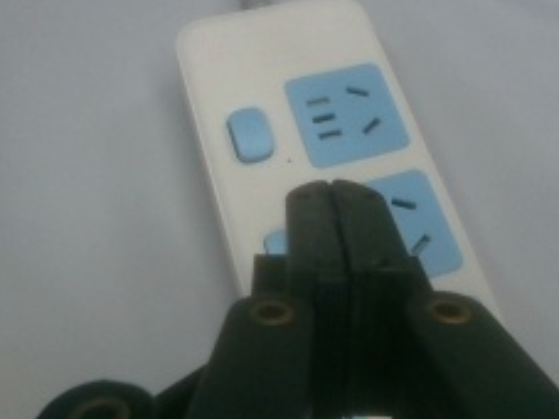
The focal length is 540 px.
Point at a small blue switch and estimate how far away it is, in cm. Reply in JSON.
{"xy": [249, 122], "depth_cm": 17.1}
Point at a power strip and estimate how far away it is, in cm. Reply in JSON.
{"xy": [304, 119], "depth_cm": 17.5}
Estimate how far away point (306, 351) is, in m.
0.065
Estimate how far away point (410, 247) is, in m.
0.160
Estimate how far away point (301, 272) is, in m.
0.083
